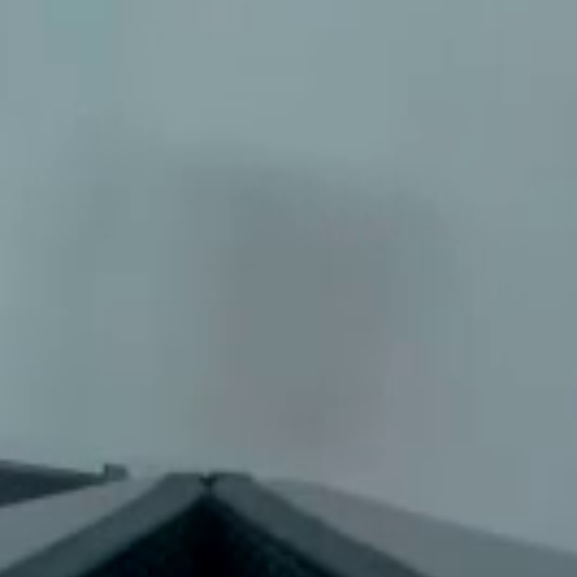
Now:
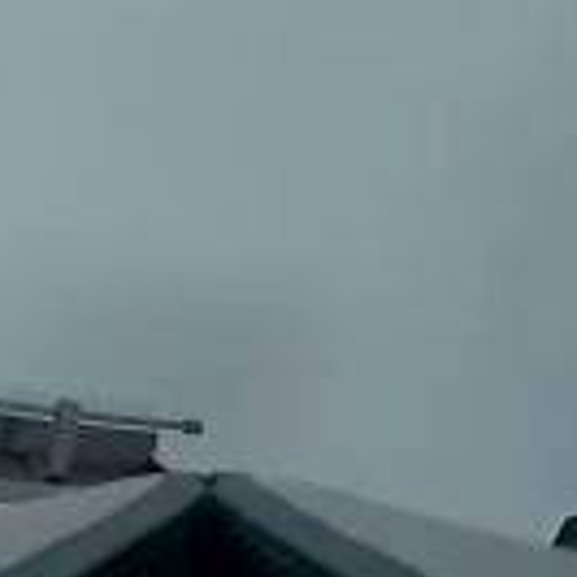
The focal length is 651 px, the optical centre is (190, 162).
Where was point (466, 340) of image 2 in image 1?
[571, 382]
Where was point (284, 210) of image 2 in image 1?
[359, 246]
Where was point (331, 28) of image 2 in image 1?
[404, 37]
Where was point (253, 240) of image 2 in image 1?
[325, 281]
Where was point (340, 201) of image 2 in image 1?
[423, 233]
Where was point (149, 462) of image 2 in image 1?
hidden
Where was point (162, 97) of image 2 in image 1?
[213, 125]
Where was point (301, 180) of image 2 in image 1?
[377, 211]
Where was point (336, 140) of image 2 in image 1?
[416, 165]
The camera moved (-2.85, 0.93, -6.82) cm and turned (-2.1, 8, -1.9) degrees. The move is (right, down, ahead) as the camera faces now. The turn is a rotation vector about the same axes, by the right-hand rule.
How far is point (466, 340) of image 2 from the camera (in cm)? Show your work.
Same point in image 1: (571, 382)
Lens distortion: too large to triangulate
Depth ≈ 85.1 cm
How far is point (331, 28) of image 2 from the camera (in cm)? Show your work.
Same point in image 1: (404, 37)
Lens distortion: too large to triangulate
Depth ≈ 66.5 cm
